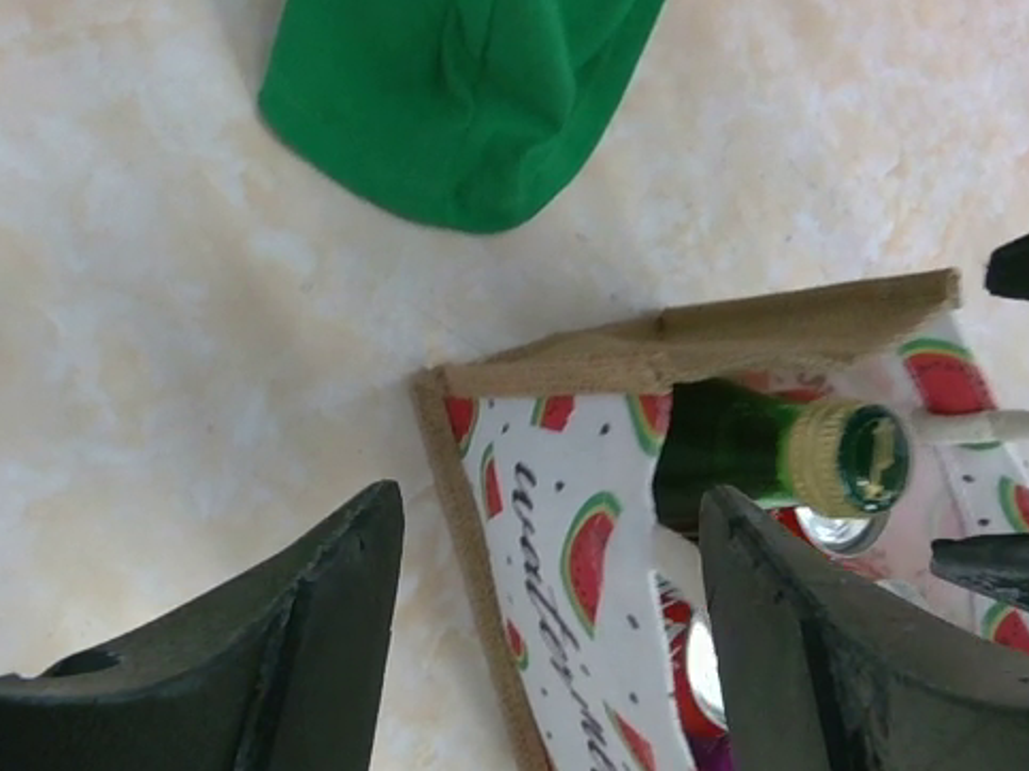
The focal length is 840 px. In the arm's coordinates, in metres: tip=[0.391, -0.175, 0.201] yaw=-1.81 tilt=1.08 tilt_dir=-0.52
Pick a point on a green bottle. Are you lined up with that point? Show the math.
Green bottle: at (827, 454)
Spot straight below the gripper: (328, 514)
Error right in the picture: about 0.069 m
Error up in the picture: about 0.012 m
Picture right, in the arm's axes = (cos(yaw), sin(yaw)) = (cos(-1.81), sin(-1.81)) = (-0.237, -0.972)
Picture up, in the arm's axes = (-sin(yaw), cos(yaw)) = (0.972, -0.237)
Move = error right * picture right + error up * picture up = 0.069 * (-0.237, -0.972) + 0.012 * (0.972, -0.237) = (-0.005, -0.070) m
Target = tip + move = (0.391, -0.175) + (-0.005, -0.070) = (0.386, -0.245) m
Distance to move = sqrt((-0.005)^2 + (-0.070)^2) = 0.070 m
Lined up (within 0.02 m)? 0.070 >= 0.02, so no
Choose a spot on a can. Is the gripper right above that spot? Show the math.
Can: at (699, 708)
Spot straight below the gripper: (328, 514)
Error right in the picture: about 0.093 m
Error up in the picture: about -0.060 m
Picture right, in the arm's axes = (cos(yaw), sin(yaw)) = (cos(-1.81), sin(-1.81)) = (-0.237, -0.972)
Picture up, in the arm's axes = (-sin(yaw), cos(yaw)) = (0.972, -0.237)
Move = error right * picture right + error up * picture up = 0.093 * (-0.237, -0.972) + (-0.060) * (0.972, -0.237) = (-0.080, -0.076) m
Target = tip + move = (0.391, -0.175) + (-0.080, -0.076) = (0.311, -0.251) m
Distance to move = sqrt((-0.080)^2 + (-0.076)^2) = 0.110 m
Lined up (within 0.02 m)? 0.110 >= 0.02, so no
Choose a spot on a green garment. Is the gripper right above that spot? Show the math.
Green garment: at (463, 37)
Spot straight below the gripper: (328, 514)
Error right in the picture: about 0.030 m
Error up in the picture: about 0.170 m
Picture right, in the arm's axes = (cos(yaw), sin(yaw)) = (cos(-1.81), sin(-1.81)) = (-0.237, -0.972)
Picture up, in the arm's axes = (-sin(yaw), cos(yaw)) = (0.972, -0.237)
Move = error right * picture right + error up * picture up = 0.030 * (-0.237, -0.972) + 0.170 * (0.972, -0.237) = (0.158, -0.069) m
Target = tip + move = (0.391, -0.175) + (0.158, -0.069) = (0.549, -0.244) m
Distance to move = sqrt(0.158^2 + (-0.069)^2) = 0.172 m
Lined up (within 0.02 m)? 0.172 >= 0.02, so no
